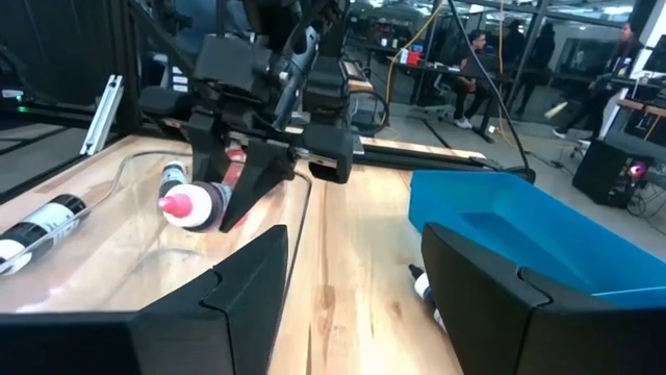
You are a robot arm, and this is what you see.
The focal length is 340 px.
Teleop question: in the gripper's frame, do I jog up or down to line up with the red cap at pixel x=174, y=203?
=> down
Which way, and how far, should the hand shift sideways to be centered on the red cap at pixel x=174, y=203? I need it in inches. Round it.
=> left: 4in
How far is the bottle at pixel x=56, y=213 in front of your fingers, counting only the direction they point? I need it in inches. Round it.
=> 8in
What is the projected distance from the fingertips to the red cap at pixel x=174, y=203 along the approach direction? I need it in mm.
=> 86mm
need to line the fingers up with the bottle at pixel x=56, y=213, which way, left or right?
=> left
